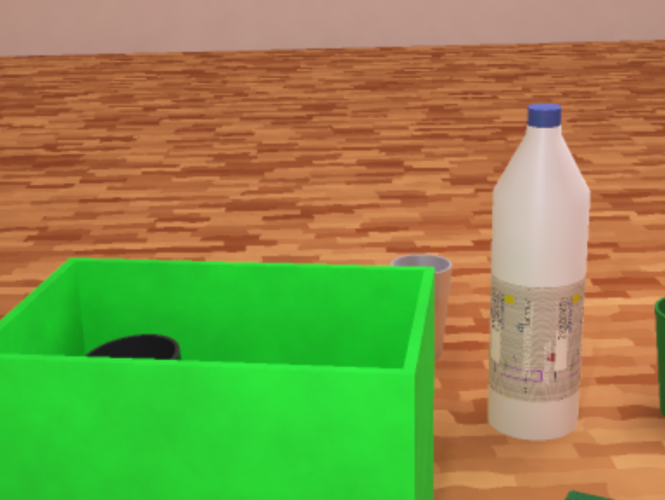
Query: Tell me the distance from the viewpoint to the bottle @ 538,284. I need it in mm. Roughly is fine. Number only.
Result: 1021
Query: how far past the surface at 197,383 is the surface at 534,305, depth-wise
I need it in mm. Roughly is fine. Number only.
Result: 303
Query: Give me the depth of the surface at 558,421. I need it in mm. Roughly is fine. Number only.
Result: 1068
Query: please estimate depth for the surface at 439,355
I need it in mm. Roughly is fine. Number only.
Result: 1254
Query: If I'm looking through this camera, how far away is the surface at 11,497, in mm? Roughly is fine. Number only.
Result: 775
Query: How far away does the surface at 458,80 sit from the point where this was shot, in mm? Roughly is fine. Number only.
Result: 2862
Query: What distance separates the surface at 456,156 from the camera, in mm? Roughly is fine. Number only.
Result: 2121
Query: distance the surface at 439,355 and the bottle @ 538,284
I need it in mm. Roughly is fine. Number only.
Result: 257
